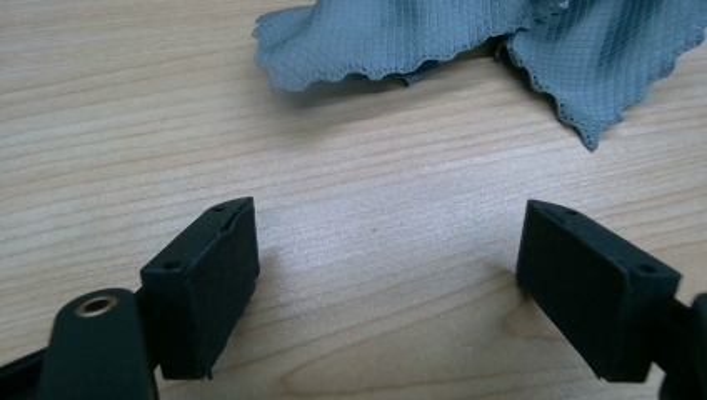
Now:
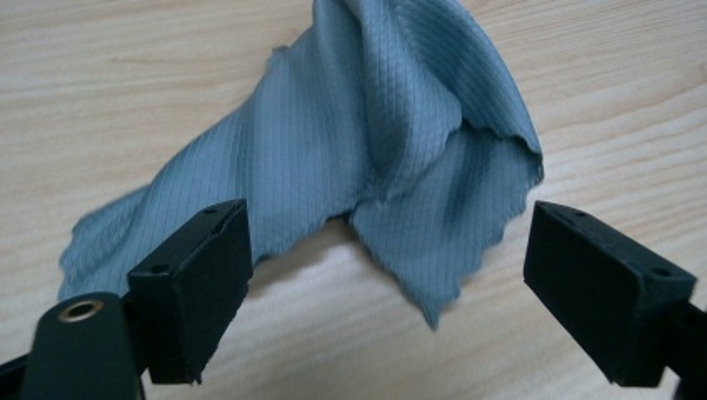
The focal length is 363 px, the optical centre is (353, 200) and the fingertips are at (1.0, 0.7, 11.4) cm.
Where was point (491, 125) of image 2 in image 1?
out of view
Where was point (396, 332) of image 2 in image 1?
[552, 149]
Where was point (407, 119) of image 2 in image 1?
out of view
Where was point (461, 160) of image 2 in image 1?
[620, 4]
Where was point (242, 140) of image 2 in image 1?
out of view
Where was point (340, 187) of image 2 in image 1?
[501, 14]
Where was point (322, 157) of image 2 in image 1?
out of view
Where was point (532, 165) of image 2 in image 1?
out of view
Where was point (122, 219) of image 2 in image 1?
[295, 18]
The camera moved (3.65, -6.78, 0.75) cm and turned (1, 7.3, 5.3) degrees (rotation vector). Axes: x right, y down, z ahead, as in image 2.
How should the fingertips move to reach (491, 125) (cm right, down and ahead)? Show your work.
In image 1: out of view, so can't triangulate
Depth by eye ≈ 14.2 cm
Right of the camera = (x - centre x) · depth / focal length = (491 - 353) · 14.2 / 363 = 5.4 cm
Down from the camera = (y - centre y) · depth / focal length = (125 - 200) · 14.2 / 363 = -2.9 cm
From the fingertips = (right, down, depth) - fingertips = (5.4, -2.9, 14.2) - (1.0, 0.7, 11.4) = (4.4, -3.6, 2.8) cm
Is that point where the fingertips would close? no
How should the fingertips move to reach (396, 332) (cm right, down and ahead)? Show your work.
In image 1: (552, 149)
Lens distortion: small
With the camera's turn undone = (552, 149) rotated by (-1, -7.3, -5.3) degrees = (490, 143)
Disparity in y = 143 - 332 = -189 px
Pixels from centre = 143 - 200 = -57 px
Depth = (focal length · move down - pixels from centre · move ahead) / disparity = (363 · (-6.78) - (-57) · 0.75) / (-189) = (-2461.14 - (-42.75)) / (-189) = -2418.39 / (-189) = 12.8 cm
Right of the camera = (x - centre x) · depth / focal length = (396 - 353) · 12.8 / 363 = 1.5 cm
Down from the camera = (y - centre y) · depth / focal length = (332 - 200) · 12.8 / 363 = 4.7 cm
From the fingertips = (right, down, depth) - fingertips = (1.5, 4.7, 12.8) - (1.0, 0.7, 11.4) = (0.5, 4.0, 1.4) cm
Is that point where the fingertips would close? no
